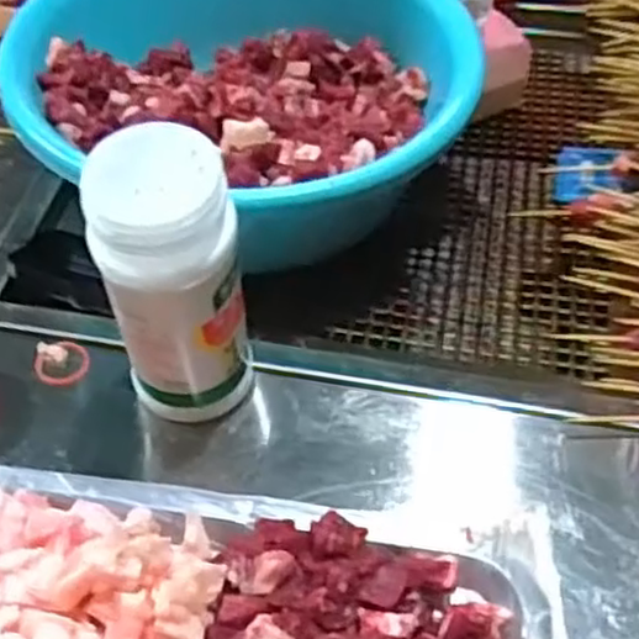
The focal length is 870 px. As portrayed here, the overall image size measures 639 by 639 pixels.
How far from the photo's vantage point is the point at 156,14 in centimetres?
65.0

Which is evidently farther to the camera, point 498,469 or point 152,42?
point 152,42

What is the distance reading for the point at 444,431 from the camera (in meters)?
0.469

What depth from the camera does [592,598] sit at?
40.8 centimetres

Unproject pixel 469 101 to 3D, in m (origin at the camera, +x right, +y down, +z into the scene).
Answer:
(0.086, -0.126, 0.530)

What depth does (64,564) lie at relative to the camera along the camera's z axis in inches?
14.62

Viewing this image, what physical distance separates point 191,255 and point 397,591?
17.1 centimetres

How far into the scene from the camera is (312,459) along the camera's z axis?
46.3 centimetres

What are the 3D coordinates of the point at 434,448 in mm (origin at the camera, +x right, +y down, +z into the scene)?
(61, 69, 464)

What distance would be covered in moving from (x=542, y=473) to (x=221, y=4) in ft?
1.375

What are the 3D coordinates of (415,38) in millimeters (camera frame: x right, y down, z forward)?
(63, -186, 610)

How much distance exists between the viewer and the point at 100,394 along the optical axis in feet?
1.594

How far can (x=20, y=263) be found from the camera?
1.759ft

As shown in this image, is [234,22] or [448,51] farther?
[234,22]

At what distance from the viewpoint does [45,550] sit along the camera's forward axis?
1.233ft

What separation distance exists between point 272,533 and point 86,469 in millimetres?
117

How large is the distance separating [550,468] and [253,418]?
0.156m

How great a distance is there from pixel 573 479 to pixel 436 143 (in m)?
0.202

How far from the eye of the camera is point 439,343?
26.35 inches

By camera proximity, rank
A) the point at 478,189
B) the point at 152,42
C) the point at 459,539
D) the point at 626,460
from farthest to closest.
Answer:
the point at 478,189, the point at 152,42, the point at 626,460, the point at 459,539

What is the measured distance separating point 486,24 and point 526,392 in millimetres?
283

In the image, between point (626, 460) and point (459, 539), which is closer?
point (459, 539)

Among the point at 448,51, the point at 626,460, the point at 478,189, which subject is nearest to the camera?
the point at 626,460
